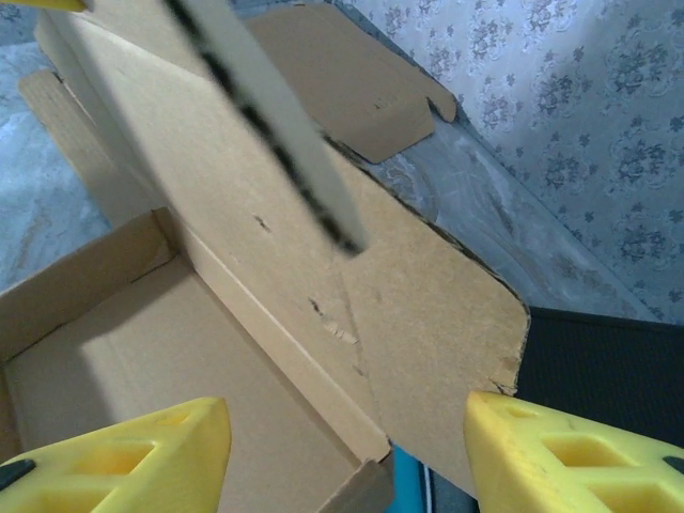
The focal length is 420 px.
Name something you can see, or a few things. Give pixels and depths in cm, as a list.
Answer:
- tray floor (192,374): 30.2 cm

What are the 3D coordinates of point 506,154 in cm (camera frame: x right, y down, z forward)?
(21.2, -13.4, 54.3)

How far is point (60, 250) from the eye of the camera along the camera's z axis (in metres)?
0.387

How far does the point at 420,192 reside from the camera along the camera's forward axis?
0.483 m

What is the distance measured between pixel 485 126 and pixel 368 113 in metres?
0.161

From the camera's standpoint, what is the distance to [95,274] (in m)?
0.334

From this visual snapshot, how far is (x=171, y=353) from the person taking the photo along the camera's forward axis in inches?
12.38

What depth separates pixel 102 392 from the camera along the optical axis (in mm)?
303

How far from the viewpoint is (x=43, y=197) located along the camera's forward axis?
0.418m

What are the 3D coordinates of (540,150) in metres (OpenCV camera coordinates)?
(0.236, -0.128, 0.497)

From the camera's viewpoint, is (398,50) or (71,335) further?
(398,50)

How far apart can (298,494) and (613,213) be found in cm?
42.0

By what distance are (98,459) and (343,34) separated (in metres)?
0.673

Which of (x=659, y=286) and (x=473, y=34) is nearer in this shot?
(x=659, y=286)

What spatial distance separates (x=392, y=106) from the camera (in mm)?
542

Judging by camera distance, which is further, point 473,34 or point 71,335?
point 473,34

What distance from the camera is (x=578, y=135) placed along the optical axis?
1.471ft

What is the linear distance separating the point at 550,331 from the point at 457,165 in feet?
0.853
